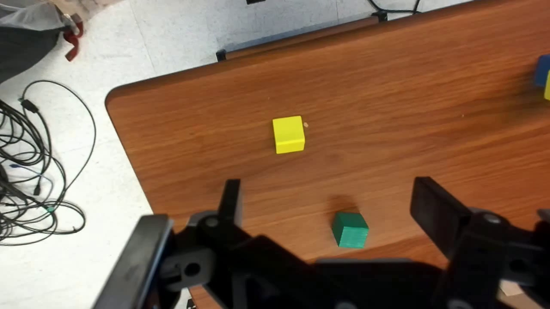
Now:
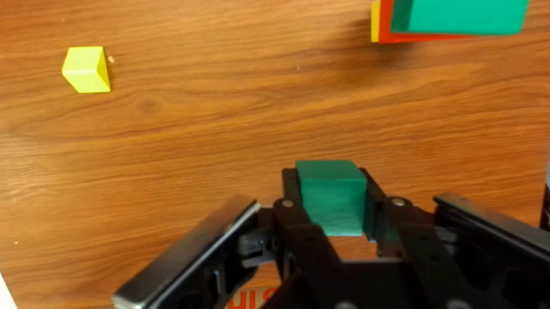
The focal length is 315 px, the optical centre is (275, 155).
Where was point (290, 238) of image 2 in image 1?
on the gripper
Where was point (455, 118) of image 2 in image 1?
out of view
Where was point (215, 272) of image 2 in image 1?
on the gripper
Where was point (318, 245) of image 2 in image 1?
on the gripper
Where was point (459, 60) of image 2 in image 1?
out of view
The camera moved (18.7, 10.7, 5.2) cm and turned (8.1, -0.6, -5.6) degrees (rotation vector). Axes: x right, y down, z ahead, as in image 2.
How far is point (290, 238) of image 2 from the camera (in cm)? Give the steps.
Same point in image 1: it moves with the camera, so can't triangulate
Depth ≈ 9.9 cm
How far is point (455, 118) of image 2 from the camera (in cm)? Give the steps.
Same point in image 1: out of view, so can't triangulate
Depth ≈ 30.3 cm
